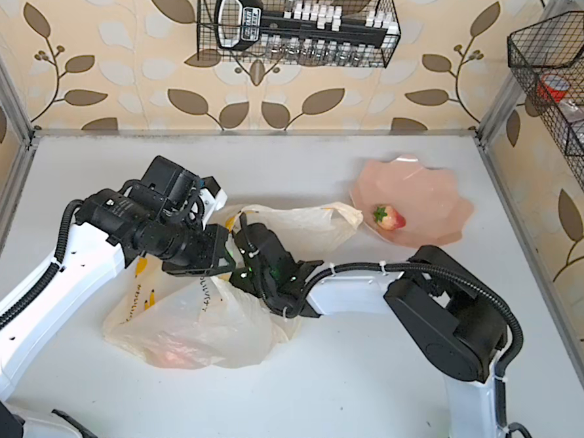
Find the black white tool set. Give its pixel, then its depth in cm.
(282, 31), 85.4 cm
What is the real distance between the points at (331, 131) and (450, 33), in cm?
35.2
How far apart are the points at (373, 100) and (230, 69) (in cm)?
36.2
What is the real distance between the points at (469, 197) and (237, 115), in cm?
57.6
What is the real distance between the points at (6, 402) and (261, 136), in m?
0.91
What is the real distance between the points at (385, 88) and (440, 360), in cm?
76.8
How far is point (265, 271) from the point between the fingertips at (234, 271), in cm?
4.8
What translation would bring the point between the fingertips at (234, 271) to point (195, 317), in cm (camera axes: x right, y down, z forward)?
-6.0, 7.2, 0.1
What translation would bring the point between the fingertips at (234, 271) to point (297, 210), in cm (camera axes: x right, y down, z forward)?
10.9, -8.9, 7.9
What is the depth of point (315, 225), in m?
0.84
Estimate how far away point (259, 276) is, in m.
0.75
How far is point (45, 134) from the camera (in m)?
1.25
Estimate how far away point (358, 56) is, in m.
0.89
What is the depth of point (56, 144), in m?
1.22
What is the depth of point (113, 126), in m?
1.26
